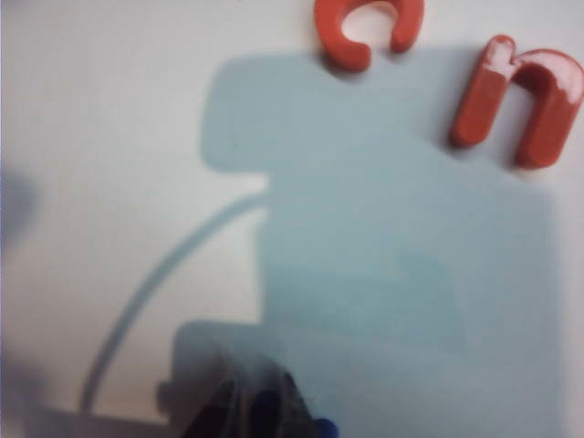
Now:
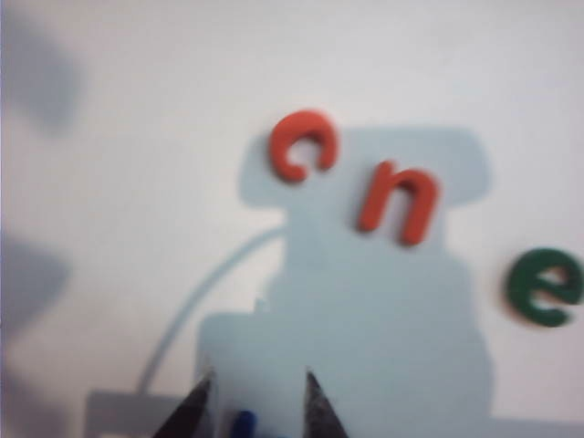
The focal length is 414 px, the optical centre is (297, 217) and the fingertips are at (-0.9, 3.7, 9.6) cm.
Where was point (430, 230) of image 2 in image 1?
[565, 147]
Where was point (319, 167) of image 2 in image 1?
[392, 48]
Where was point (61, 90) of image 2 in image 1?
out of view
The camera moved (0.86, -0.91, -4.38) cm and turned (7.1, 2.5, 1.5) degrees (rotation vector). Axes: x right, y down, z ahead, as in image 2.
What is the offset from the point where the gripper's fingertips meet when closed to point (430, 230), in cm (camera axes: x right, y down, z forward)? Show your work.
Same point in image 1: (565, 147)
Lens distortion: small
Without the rotation = (565, 147) rotated by (-7.1, -2.5, -1.5) degrees = (535, 194)
Shift in x = 535 - 430 = 105 px
Pixels from centre = 535 - 297 = 238 px
Depth = (focal length * move right - pixels from centre * move ahead) / shift = (414 * 0.86 - 238 * (-4.38)) / 105 = (356.04 - (-1042.44)) / 105 = 1398.48 / 105 = 13.3 cm
Right of the camera = (x - centre x) * depth / focal length = (430 - 297) * 13.3 / 414 = 4.3 cm
Down from the camera = (y - centre y) * depth / focal length = (230 - 217) * 13.3 / 414 = 0.4 cm
Offset = (right, down, depth) - fingertips = (4.3, 0.4, 13.3) - (-0.9, 3.7, 9.6) = (5.2, -3.3, 3.7) cm
Between the fingers? no
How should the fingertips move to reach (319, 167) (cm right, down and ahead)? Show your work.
Same point in image 1: (392, 48)
Lens distortion: small
Without the rotation = (392, 48) rotated by (-7.1, -2.5, -1.5) degrees = (366, 104)
Shift in y = 104 - 167 = -63 px
Pixels from centre = 104 - 217 = -113 px
Depth = (focal length * move down - pixels from centre * move ahead) / shift = (414 * (-0.91) - (-113) * (-4.38)) / (-63) = (-376.74 - 494.94) / (-63) = -871.68 / (-63) = 13.8 cm
Right of the camera = (x - centre x) * depth / focal length = (319 - 297) * 13.8 / 414 = 0.7 cm
Down from the camera = (y - centre y) * depth / focal length = (167 - 217) * 13.8 / 414 = -1.7 cm
Offset = (right, down, depth) - fingertips = (0.7, -1.7, 13.8) - (-0.9, 3.7, 9.6) = (1.6, -5.4, 4.2) cm
Between the fingers? no
